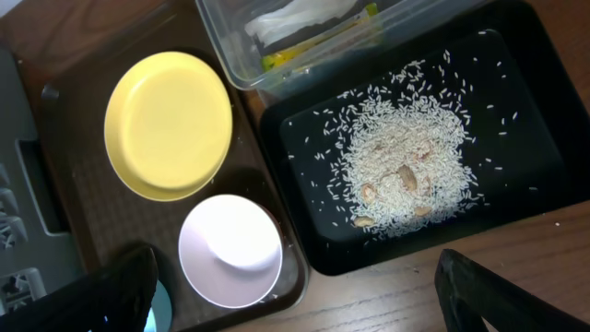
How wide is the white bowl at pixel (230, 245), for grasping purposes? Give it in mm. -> I'd put it at 115 millimeters.
